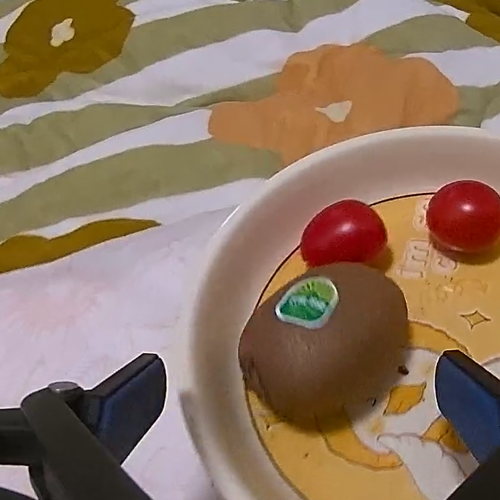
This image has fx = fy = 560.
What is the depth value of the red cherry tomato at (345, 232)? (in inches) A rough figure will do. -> 9
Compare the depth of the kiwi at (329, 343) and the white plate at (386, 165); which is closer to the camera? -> kiwi
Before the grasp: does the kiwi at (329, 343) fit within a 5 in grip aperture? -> Yes.
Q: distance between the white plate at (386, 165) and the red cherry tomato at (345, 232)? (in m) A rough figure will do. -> 0.05
